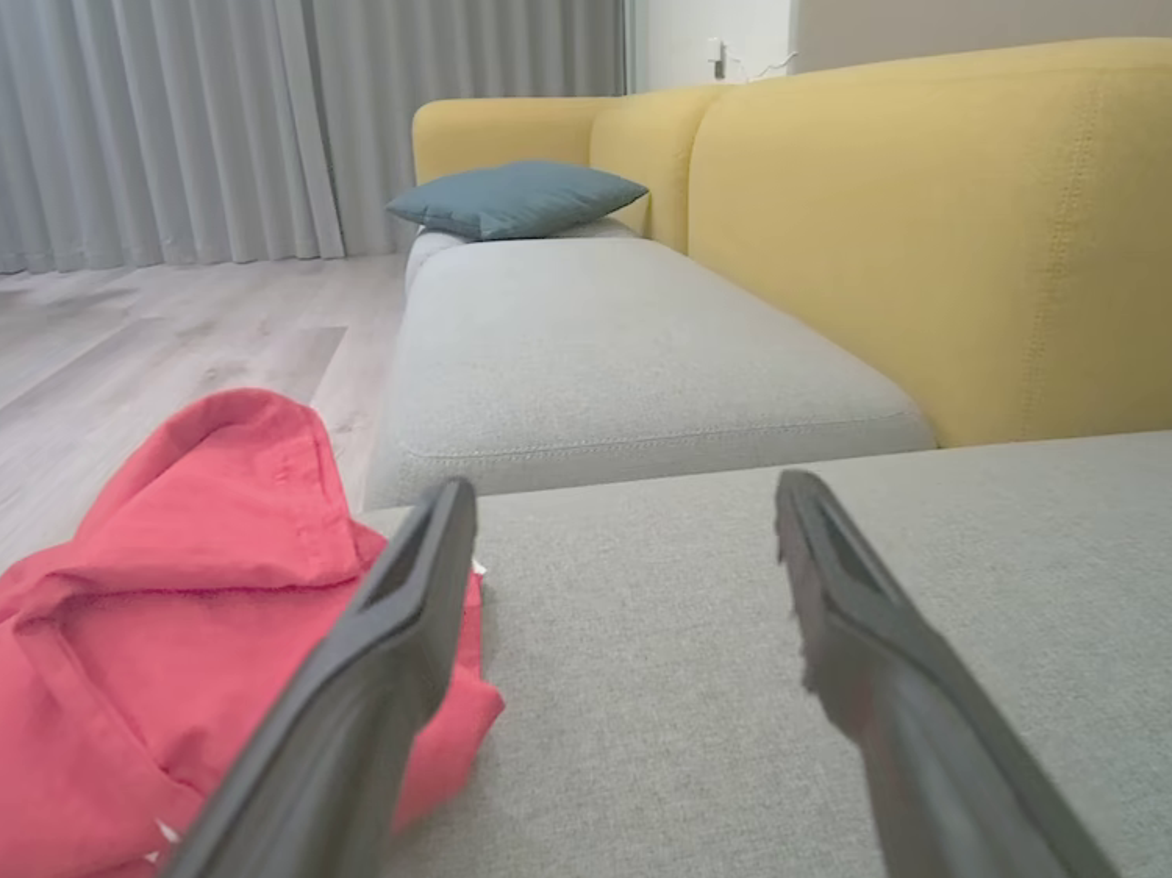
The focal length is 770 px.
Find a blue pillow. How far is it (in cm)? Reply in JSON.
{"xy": [513, 197], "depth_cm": 176.0}
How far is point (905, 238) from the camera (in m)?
0.871
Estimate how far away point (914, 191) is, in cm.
84.9
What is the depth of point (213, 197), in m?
3.457
